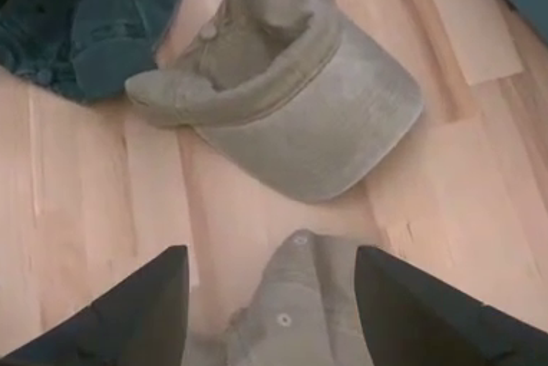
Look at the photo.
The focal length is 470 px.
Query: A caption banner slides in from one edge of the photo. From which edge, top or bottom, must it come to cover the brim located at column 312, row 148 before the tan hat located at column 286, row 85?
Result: bottom
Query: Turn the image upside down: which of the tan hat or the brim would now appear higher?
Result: the brim
